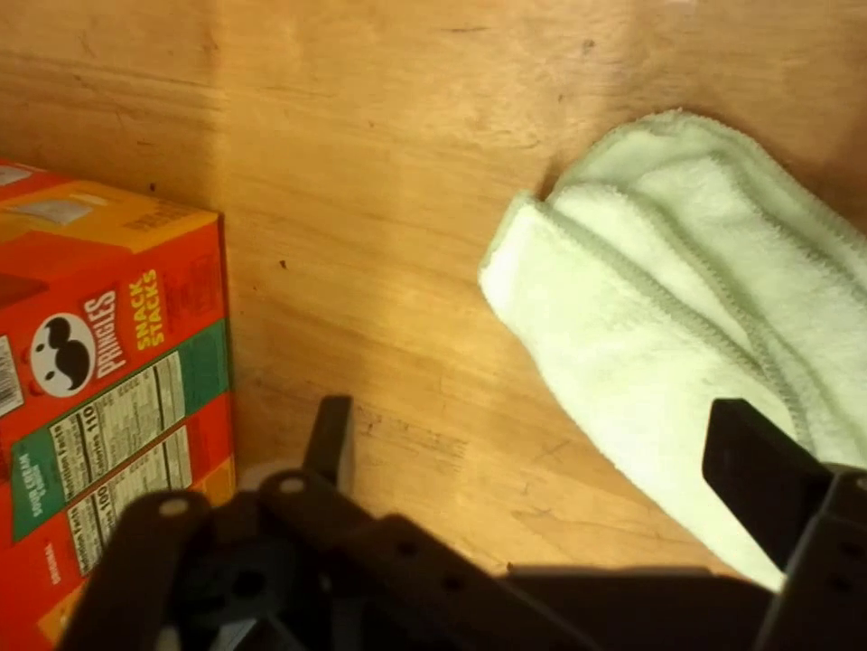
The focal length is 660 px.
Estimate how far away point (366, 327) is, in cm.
35.6
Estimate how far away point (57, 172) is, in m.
0.41
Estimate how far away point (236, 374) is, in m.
0.41
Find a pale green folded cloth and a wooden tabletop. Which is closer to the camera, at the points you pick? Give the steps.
Pale green folded cloth: at (721, 334), depth: about 23.5 cm
Wooden tabletop: at (368, 182), depth: about 32.2 cm
Compare the depths: 23.5 < 32.2
Answer: pale green folded cloth
